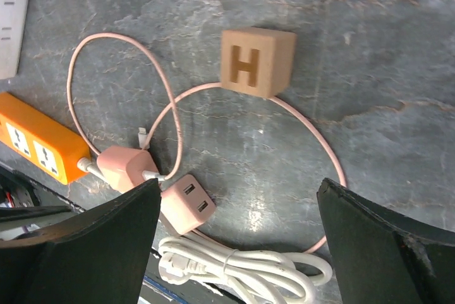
[request] The orange plastic power strip is staying where it is; to get the wooden cube located at (257, 49) there, must it go farther from the camera or closer to it?
[reply] farther
[request] In the image, is the wooden cube located at (257, 49) up or down from the orange plastic power strip?
[reply] up
[request] Which horizontal direction in the frame leads the wooden cube located at (257, 49) to the orange plastic power strip?
[reply] left
